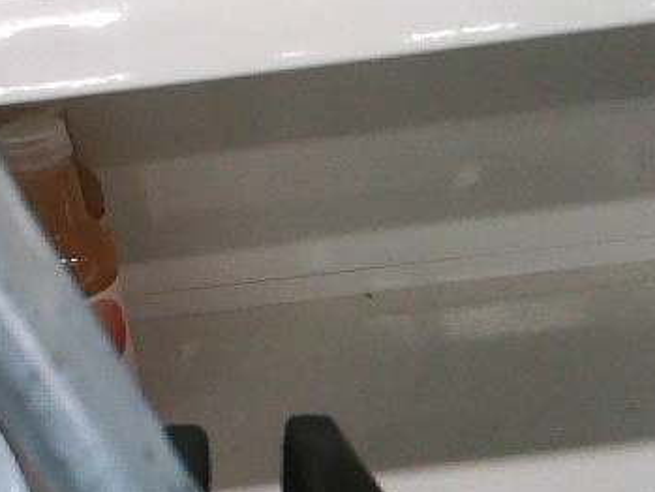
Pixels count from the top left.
How far does pixel (286,447) lie from the point of view of this shot? Tell me briefly.
Its depth is about 111mm.
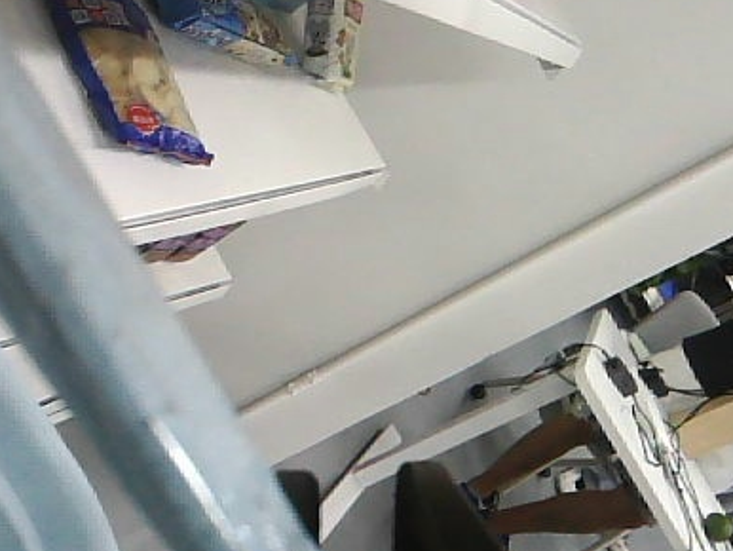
How far does pixel (424,540) lie from the point of view of this shot? Tell me briefly.
Its depth is about 94mm.
